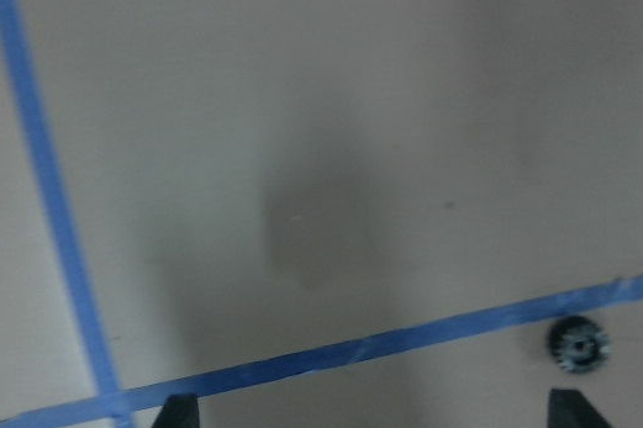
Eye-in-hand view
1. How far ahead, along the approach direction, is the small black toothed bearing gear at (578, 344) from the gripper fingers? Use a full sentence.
The forward offset of the small black toothed bearing gear at (578, 344) from the gripper's fingertips along the approach axis is 7.4 cm.
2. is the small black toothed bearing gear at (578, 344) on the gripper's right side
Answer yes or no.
yes
